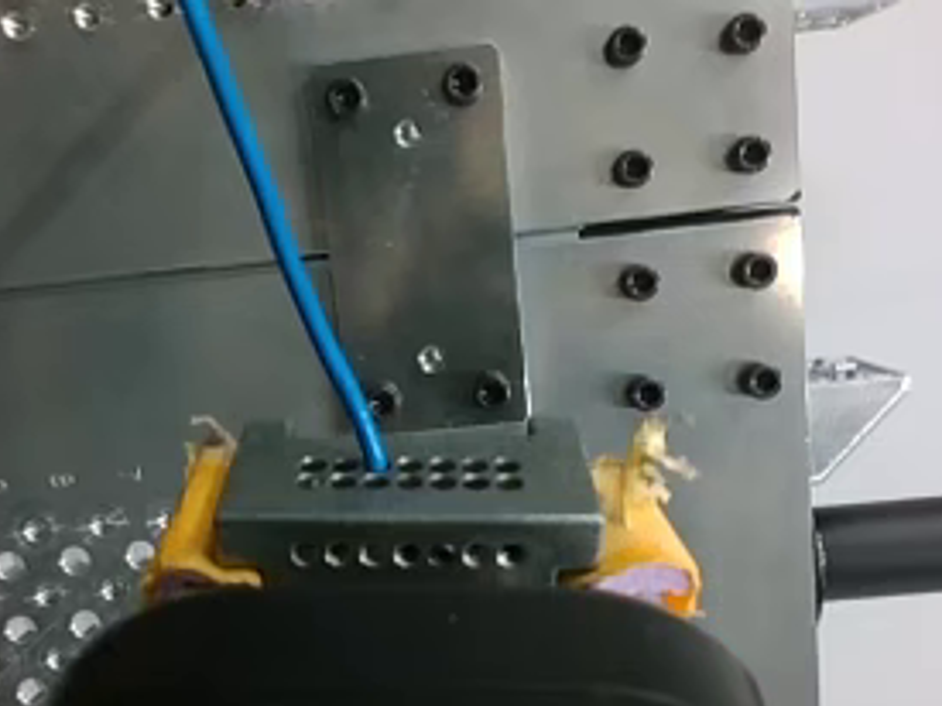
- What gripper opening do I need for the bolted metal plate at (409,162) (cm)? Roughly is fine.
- 5 cm.
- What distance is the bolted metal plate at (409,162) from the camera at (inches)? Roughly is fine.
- 11 in.
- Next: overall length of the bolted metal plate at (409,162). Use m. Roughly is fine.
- 0.10 m.
